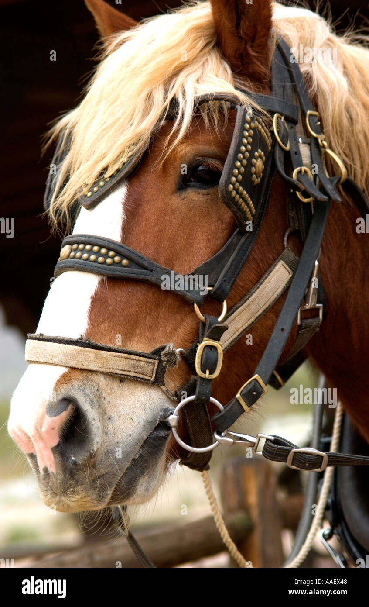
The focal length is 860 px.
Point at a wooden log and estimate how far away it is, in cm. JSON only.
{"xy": [152, 543], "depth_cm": 201.1}
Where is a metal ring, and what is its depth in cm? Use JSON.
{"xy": [176, 434], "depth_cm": 109.4}
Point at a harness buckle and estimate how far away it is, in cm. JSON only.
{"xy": [311, 295], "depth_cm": 118.9}
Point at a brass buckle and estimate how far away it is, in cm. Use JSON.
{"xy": [199, 359], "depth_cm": 109.6}
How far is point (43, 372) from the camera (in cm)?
104.7
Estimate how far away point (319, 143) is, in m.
1.196
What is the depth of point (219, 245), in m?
1.123
